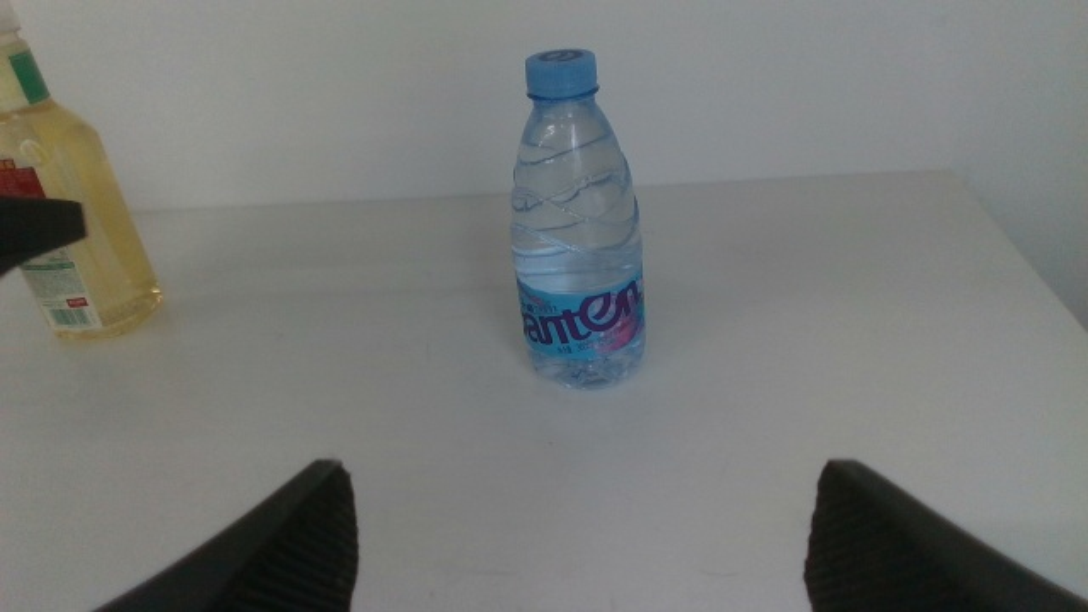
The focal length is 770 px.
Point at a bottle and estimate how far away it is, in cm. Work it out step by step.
Location: (575, 238)
Edge pixels: (570, 49), (581, 387)
Size in pixels = √((581 - 570)² + (387 - 49)²) = 338 px
Real size ≈ 16.9 cm
Depth = focal length · real size / size in pixels = 770 · 16.9 / 338 = 38.5 cm
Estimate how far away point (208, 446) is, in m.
0.402
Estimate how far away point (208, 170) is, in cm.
68.1
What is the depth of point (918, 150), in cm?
59.5
